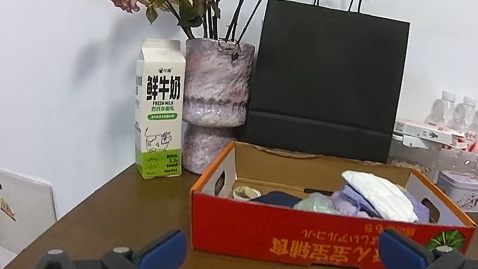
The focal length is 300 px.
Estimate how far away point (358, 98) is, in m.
0.497
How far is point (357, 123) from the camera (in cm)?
50.8
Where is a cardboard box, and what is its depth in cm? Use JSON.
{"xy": [247, 229], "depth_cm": 30.2}
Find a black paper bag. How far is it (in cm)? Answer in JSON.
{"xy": [328, 73], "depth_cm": 49.2}
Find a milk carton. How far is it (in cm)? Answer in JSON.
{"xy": [161, 62], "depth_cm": 44.0}
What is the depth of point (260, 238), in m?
0.305
